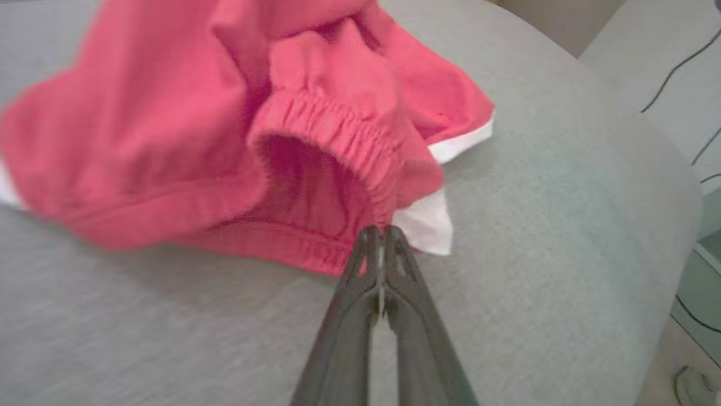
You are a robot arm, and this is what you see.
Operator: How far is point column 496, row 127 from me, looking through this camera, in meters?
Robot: Around 0.271m
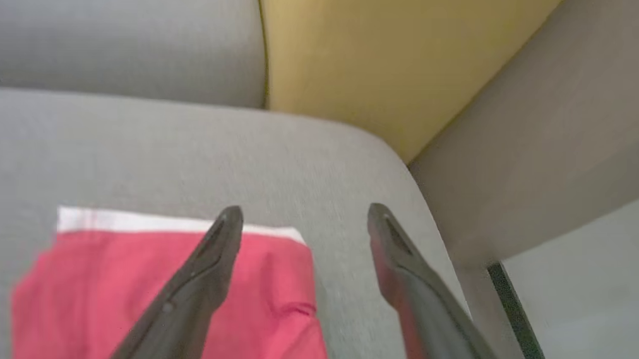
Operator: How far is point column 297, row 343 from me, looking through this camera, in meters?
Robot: Around 0.176m
